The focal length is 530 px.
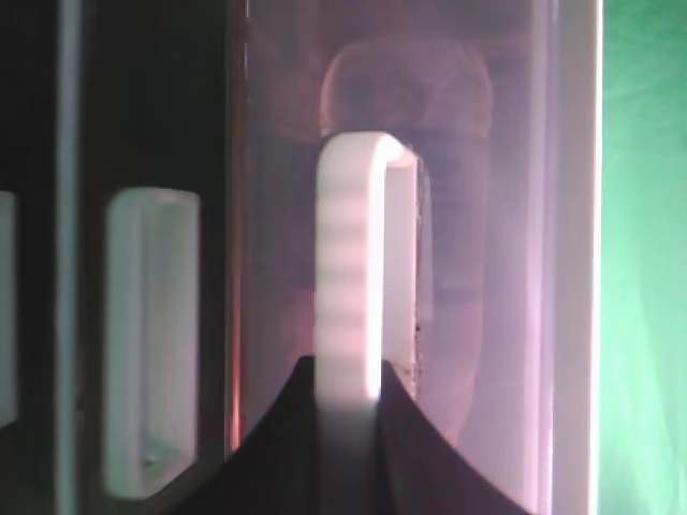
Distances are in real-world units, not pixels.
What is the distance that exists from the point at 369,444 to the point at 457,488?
0.026 metres

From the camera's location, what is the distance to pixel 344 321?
96mm

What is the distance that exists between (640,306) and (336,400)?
0.325 meters

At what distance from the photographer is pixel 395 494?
0.230 ft

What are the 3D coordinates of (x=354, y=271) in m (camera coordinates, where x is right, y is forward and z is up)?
(0.002, 0.097, -0.006)

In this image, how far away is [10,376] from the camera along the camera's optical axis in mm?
220

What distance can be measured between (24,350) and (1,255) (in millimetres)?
40

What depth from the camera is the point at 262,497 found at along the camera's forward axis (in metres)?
0.066

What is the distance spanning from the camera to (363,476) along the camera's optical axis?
3.71 inches

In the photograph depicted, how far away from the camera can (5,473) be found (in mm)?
221

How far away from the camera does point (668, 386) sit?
35.6 cm

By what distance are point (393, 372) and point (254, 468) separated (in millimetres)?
40

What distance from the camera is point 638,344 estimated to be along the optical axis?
0.355m

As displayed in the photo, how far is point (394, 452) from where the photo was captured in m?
0.079

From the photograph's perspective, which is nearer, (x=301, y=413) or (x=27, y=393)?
(x=301, y=413)

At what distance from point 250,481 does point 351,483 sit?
30 millimetres

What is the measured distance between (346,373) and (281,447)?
0.065 feet

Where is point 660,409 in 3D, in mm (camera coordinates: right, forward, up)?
(211, 356, -115)

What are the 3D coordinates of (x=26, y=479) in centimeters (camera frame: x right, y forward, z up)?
(-13.3, 22.1, -10.1)
